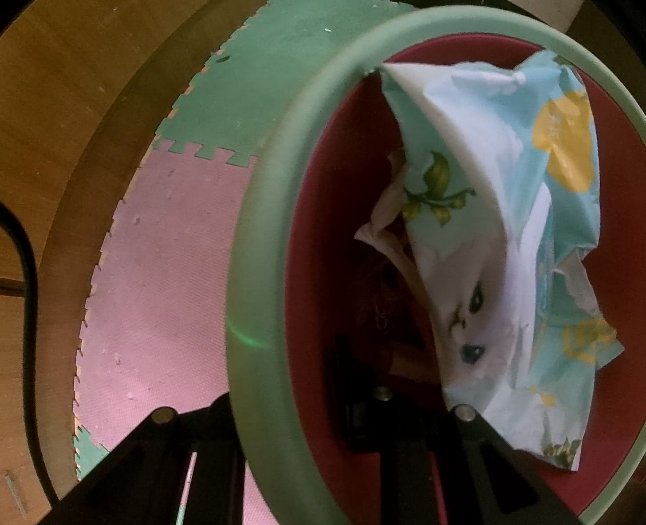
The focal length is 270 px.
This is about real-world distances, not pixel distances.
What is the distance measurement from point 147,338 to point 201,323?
0.309 ft

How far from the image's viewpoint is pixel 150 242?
1.091 ft

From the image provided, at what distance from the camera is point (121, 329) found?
1.032 ft

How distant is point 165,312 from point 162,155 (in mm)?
245

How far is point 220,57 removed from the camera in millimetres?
383

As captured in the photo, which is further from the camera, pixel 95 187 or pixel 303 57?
pixel 303 57

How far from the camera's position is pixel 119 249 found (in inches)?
13.12

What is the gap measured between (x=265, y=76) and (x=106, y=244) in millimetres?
379

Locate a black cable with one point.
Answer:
[22, 252]

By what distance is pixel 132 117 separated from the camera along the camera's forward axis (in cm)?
28.6

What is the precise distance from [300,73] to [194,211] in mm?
281

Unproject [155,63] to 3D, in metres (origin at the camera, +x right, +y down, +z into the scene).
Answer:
(-0.241, -0.296, 0.264)

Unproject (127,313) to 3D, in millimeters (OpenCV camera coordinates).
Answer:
(-283, 73, 318)

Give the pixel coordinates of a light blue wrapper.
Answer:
(515, 243)

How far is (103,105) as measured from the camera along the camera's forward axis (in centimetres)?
21.0

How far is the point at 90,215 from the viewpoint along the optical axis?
28.5cm

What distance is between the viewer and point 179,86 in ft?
1.16
